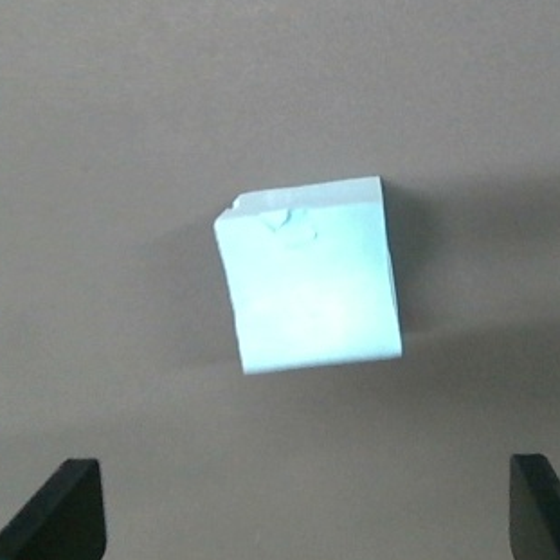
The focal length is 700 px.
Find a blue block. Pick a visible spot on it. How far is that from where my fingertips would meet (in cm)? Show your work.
Where the fingertips would meet: at (309, 502), depth ~ 16.4 cm
Blue block: at (305, 256), depth ~ 24.3 cm
Forward = object depth - fingertip depth = 24.3 - 16.4 = 7.9 cm
Right of the fingertips ~ -0.6 cm
Down from the fingertips ~ -5.6 cm
Distance = sqrt(forward**2 + right**2 + down**2) = sqrt(7.9**2 + (-0.6)**2 + (-5.6)**2) = 9.7 cm
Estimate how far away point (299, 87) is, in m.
0.29
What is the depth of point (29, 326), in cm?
32.4
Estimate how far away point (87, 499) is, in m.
0.14
